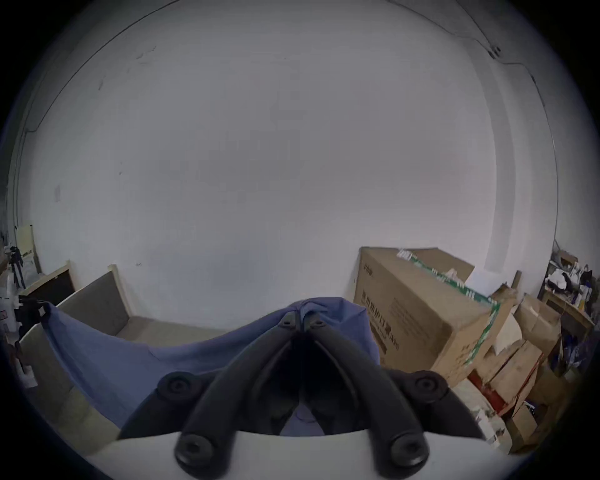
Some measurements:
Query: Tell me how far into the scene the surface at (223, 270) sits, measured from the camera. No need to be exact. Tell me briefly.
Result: That's 820mm.
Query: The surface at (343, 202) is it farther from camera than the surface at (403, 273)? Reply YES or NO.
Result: YES
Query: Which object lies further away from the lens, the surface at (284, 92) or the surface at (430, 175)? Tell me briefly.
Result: Probably the surface at (430, 175).
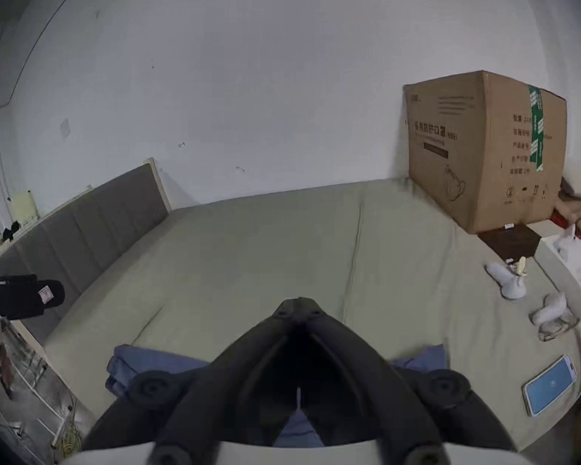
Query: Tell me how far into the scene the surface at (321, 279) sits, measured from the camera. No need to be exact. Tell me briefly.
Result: That's 518mm.
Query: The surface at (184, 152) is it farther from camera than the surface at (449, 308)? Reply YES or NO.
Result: YES
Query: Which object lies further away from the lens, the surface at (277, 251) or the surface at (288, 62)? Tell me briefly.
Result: Probably the surface at (288, 62).
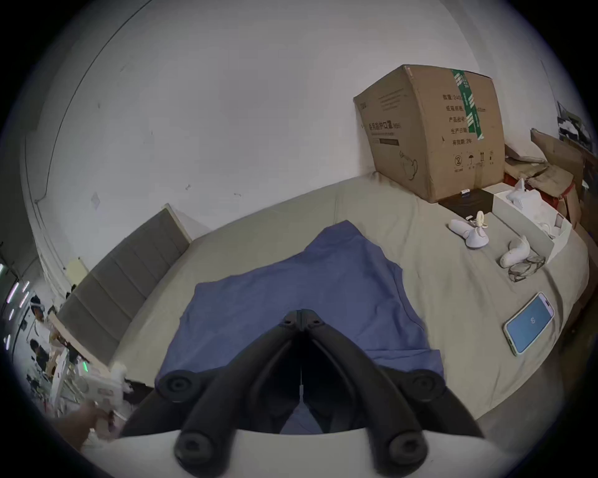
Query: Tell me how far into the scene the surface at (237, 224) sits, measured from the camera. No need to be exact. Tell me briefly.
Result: That's 1109mm.
